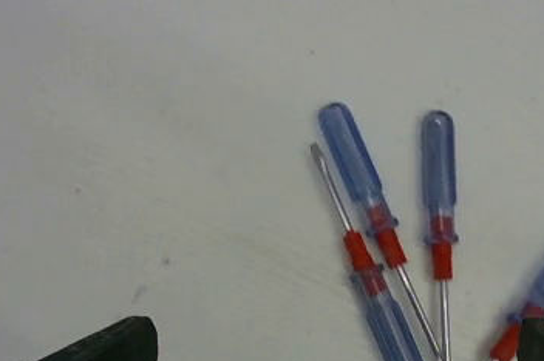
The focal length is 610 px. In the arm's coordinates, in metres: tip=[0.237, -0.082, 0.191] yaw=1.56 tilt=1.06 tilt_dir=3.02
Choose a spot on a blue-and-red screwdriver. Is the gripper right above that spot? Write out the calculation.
Blue-and-red screwdriver: pixel (387, 320)
Going straight down, the gripper lands at: (281, 351)
Offset right in the image ≈ 0.057 m
Offset up in the image ≈ 0.018 m
Image right, in the arm's axes = (cos(yaw), sin(yaw)) = (cos(1.56), sin(1.56)) = (0.011, 1.000)
Image up, in the arm's axes = (-sin(yaw), cos(yaw)) = (-1.000, 0.011)
Move = offset right × image right + offset up × image up = 0.057 × (0.011, 1.000) + 0.018 × (-1.000, 0.011) = (-0.017, 0.057) m
Target = tip + move = (0.237, -0.082) + (-0.017, 0.057) = (0.220, -0.025) m
Length of the move = √((-0.017)² + 0.057²) = 0.059 m
Lined up (within 0.02 m)? 0.059 ≥ 0.02, so no
